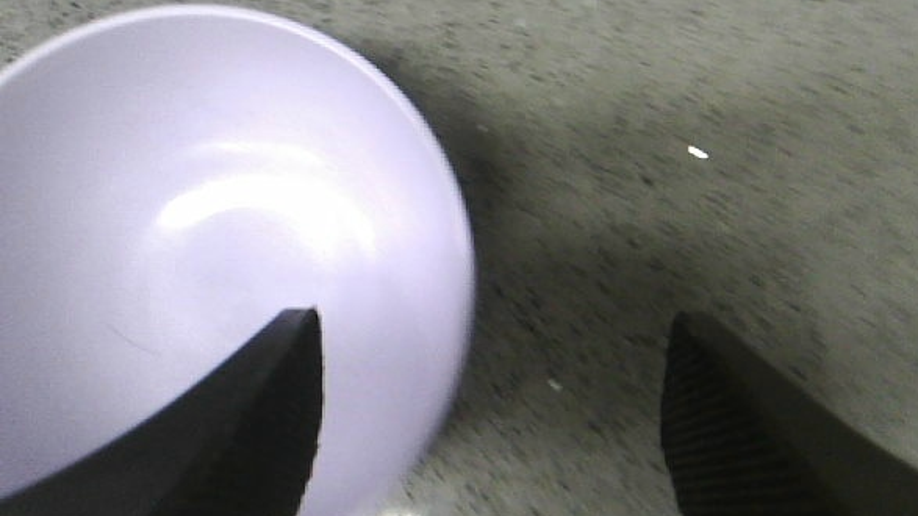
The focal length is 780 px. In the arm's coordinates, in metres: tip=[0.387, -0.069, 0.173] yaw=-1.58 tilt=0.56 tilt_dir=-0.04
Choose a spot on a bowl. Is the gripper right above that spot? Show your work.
Bowl: at (213, 171)
Where the gripper would land: (487, 347)
Offset right in the picture ≈ -0.080 m
Offset up in the picture ≈ 0.049 m
Picture right, in the arm's axes = (cos(yaw), sin(yaw)) = (cos(-1.58), sin(-1.58)) = (-0.009, -1.000)
Picture up, in the arm's axes = (-sin(yaw), cos(yaw)) = (1.000, -0.009)
Move = offset right × picture right + offset up × picture up = -0.080 × (-0.009, -1.000) + 0.049 × (1.000, -0.009) = (0.050, 0.080) m
New position = tip + move = (0.387, -0.069) + (0.050, 0.080) = (0.437, 0.011) m
Length of the move = √(0.050² + 0.080²) = 0.094 m
Lined up (within 0.02 m)? 0.094 ≥ 0.02, so no
